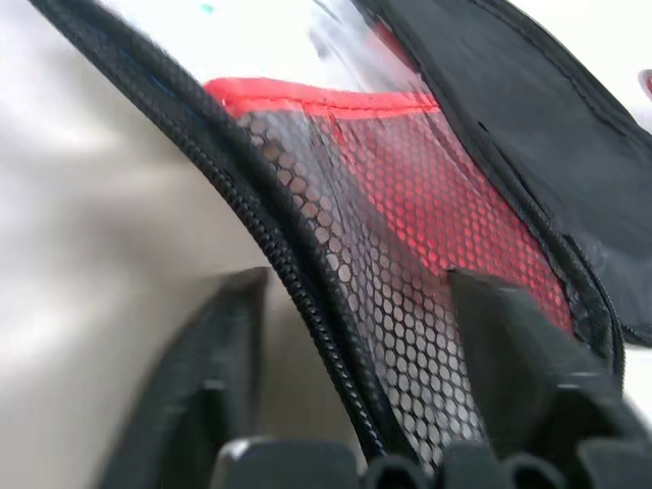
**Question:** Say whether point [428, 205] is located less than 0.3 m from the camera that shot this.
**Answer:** Yes.

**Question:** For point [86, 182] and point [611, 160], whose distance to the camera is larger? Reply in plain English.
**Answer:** Comparing point [86, 182] with point [611, 160], the object at greater depth is point [611, 160].

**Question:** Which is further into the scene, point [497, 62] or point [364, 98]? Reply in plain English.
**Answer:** Of point [497, 62] and point [364, 98], the camera is farther from point [497, 62].

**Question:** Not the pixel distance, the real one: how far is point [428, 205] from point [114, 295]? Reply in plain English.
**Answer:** Straight-line distance, point [428, 205] to point [114, 295]: 0.10 m.

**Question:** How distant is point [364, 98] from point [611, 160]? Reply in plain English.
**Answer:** The distance of point [611, 160] from point [364, 98] is about 0.17 m.

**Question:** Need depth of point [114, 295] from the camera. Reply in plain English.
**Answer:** The range from the camera to point [114, 295] is 0.09 m.

